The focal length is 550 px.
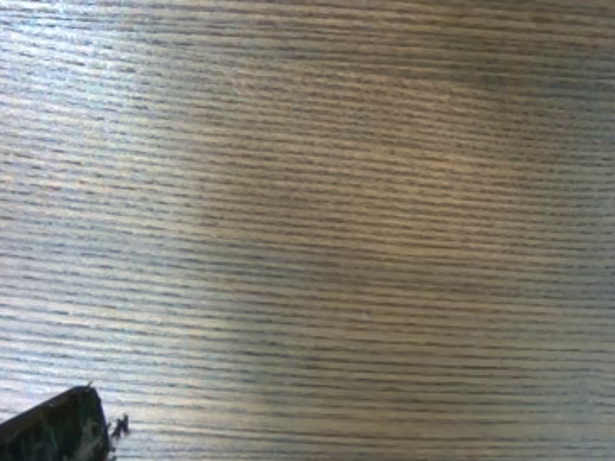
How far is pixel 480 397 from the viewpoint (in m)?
0.147

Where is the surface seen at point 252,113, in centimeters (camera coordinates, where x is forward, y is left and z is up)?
(12.5, 1.2, 2.6)

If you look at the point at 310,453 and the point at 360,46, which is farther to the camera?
the point at 310,453

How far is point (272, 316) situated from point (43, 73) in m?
0.075

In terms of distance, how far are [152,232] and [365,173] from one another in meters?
0.052

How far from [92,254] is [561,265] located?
0.381 feet

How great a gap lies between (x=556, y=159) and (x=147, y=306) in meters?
0.106

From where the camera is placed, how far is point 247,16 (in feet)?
0.390

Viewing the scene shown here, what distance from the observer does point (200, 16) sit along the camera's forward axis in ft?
0.391

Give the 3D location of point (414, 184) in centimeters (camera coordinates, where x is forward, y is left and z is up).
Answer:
(12.9, -2.6, 1.1)

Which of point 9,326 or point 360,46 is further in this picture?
point 9,326

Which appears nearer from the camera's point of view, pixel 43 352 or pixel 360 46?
pixel 360 46

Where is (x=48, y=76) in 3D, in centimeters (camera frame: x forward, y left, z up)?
(12.5, 5.5, 3.3)

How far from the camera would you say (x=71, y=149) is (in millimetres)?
129

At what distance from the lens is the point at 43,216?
135 mm

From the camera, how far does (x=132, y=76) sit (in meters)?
0.124

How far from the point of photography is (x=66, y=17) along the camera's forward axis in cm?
12.0

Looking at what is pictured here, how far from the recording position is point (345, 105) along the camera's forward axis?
124mm

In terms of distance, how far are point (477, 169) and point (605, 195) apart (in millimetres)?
34

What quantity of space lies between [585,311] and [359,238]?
2.53 inches

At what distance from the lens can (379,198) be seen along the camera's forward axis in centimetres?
13.0
